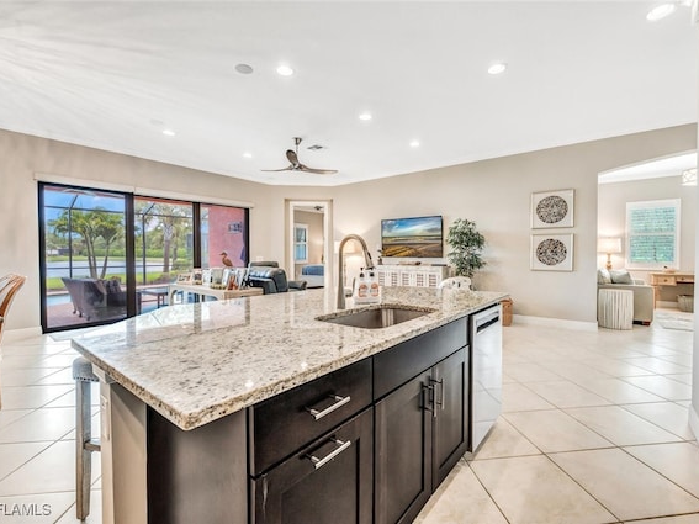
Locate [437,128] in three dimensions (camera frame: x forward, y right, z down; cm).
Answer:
(446, 118, -178)

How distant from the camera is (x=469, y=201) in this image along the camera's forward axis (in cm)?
588

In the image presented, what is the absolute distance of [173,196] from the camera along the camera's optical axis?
6111mm

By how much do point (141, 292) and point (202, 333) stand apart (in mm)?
5450

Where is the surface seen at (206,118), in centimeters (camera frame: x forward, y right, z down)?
(418, -175, -175)

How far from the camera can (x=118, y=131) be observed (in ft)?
15.2

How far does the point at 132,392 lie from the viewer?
0.86 m

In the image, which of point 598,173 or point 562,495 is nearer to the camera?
point 562,495

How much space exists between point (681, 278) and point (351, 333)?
789 cm

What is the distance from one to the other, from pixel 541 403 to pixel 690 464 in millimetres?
844

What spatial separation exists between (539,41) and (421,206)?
4006 mm

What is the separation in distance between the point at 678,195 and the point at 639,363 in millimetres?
5265

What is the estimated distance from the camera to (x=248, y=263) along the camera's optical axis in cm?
733

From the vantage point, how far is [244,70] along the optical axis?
120 inches

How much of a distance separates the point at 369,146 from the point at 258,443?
198 inches

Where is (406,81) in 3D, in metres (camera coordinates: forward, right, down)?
(3.25, 0.56, -1.75)

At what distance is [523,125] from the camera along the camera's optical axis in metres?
4.28

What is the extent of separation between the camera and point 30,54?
2837mm

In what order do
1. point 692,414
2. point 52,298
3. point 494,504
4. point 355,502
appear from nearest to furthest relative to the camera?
point 355,502 → point 494,504 → point 692,414 → point 52,298

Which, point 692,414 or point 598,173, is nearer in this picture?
point 692,414

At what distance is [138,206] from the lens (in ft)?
19.0

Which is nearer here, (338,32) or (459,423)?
(459,423)

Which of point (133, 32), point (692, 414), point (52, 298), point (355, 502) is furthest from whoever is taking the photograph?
point (52, 298)
